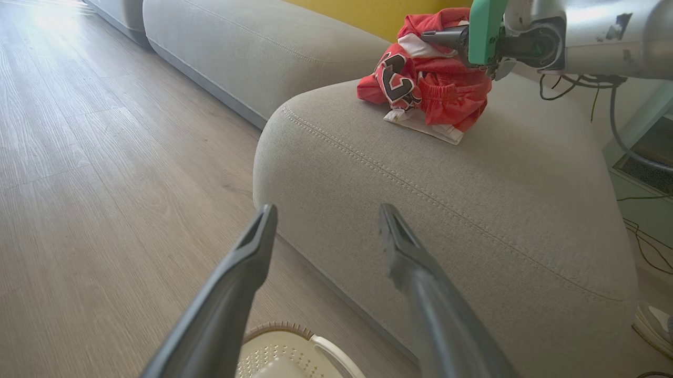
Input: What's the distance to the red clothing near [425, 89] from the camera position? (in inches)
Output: Approximately 13.1 inches.
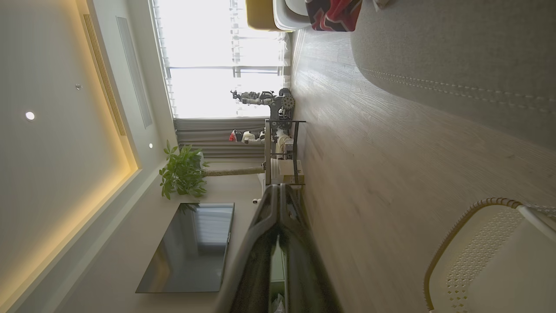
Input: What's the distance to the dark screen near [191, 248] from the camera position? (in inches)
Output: Approximately 100.1 inches.
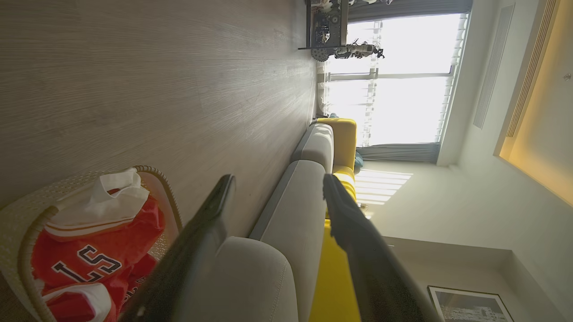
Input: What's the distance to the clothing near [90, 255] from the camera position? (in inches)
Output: Approximately 12.5 inches.
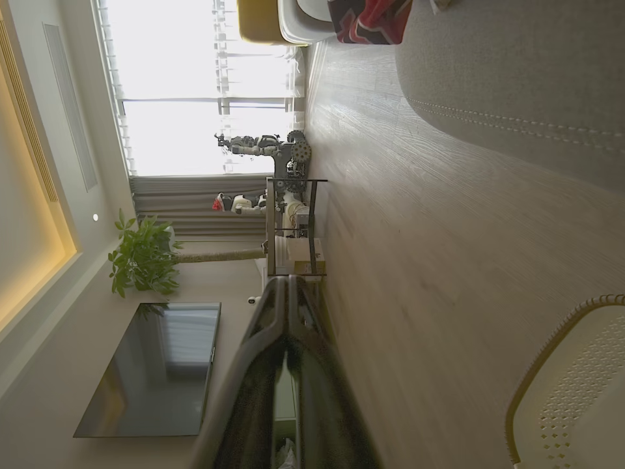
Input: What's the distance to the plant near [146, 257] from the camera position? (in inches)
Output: Approximately 142.5 inches.
